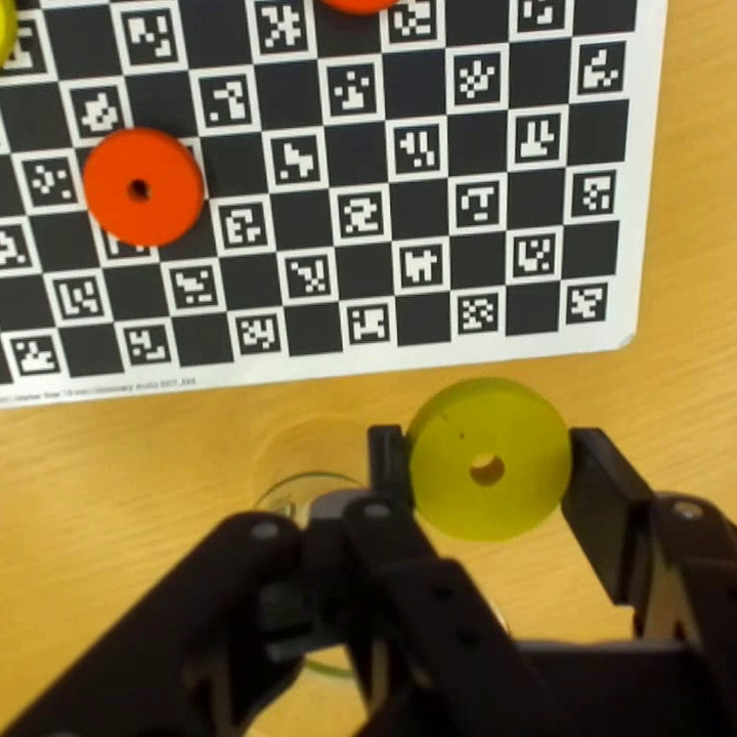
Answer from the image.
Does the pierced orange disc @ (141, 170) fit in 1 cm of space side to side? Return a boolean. False
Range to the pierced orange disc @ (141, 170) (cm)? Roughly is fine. 23 cm.
